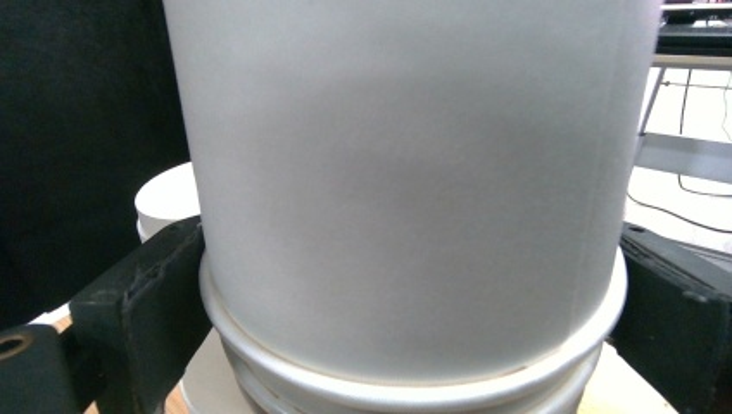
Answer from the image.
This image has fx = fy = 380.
How far from the camera would you say point <66, 269> is?
(a) 40.8in (b) 19.4in
a
How far from the camera would you say point <56, 106> is?
(a) 36.1in (b) 56.1in (c) 87.1in (d) 135.2in
a
How far from the camera would you say point <729, 207> is?
(a) 64.1in (b) 179.8in (c) 301.1in (d) 107.3in
a
